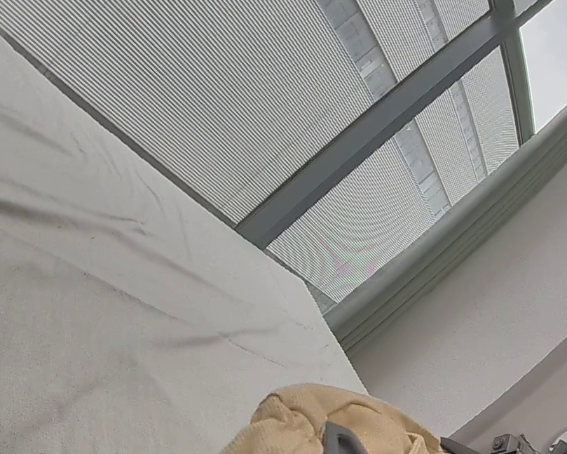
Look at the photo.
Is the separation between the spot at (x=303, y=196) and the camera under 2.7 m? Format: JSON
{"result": true}

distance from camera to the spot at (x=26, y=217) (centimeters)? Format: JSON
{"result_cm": 46.8}

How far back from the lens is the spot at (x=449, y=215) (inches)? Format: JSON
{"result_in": 72.5}

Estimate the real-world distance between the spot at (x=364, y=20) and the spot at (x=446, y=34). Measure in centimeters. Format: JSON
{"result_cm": 45.9}

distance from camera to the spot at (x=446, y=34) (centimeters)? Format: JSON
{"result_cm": 143.8}

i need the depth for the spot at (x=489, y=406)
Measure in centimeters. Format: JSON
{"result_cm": 161.7}

